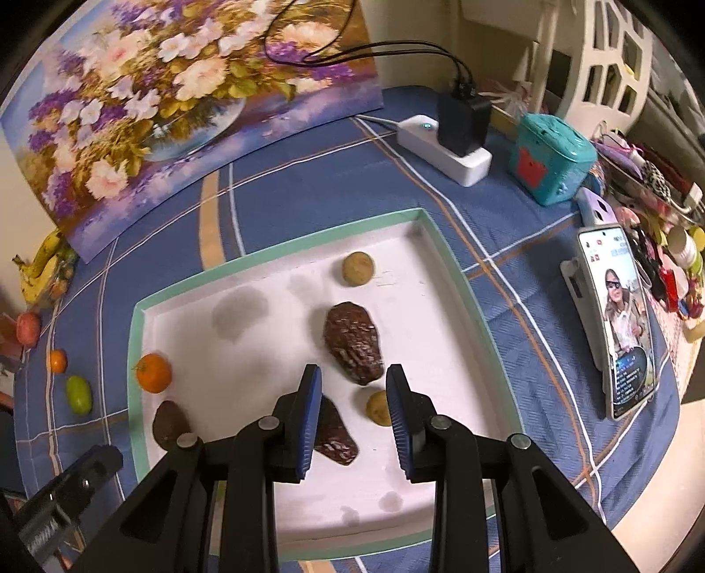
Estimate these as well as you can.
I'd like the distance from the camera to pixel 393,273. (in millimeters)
218 mm
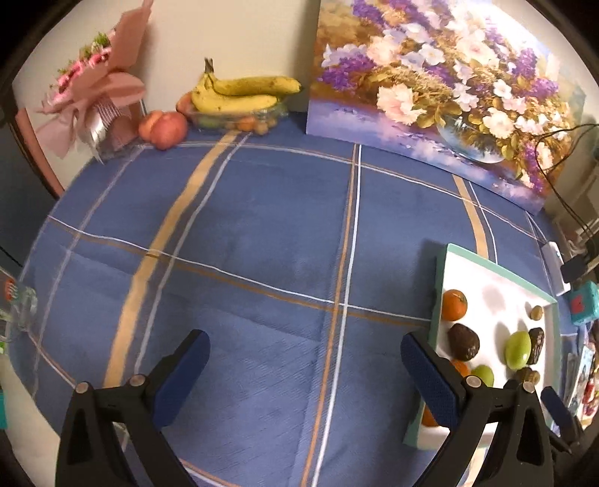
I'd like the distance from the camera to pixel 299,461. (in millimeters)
152 mm
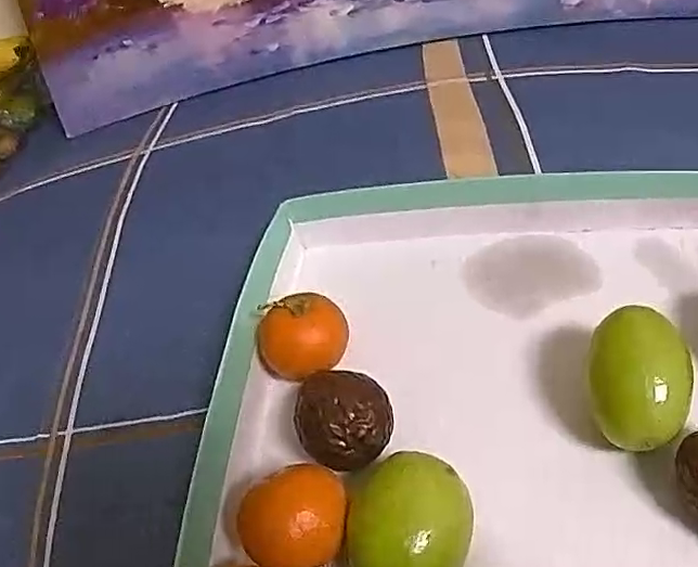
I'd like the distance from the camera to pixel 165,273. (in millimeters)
347 mm
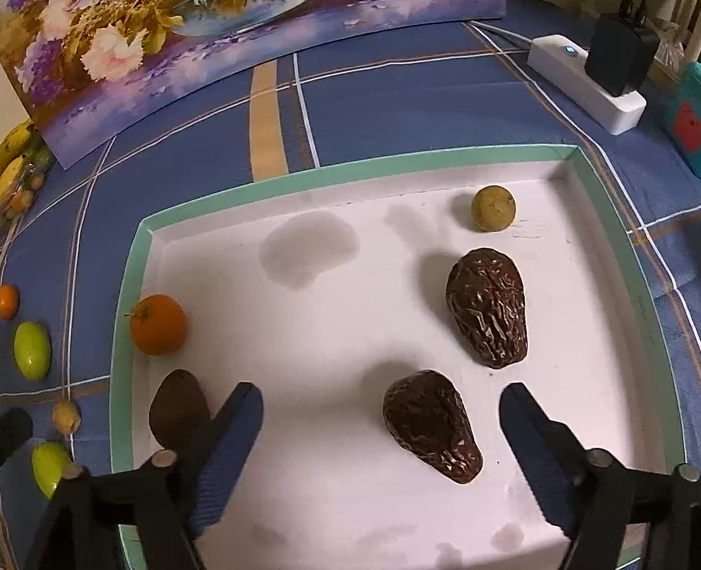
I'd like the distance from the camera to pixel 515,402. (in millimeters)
88 mm
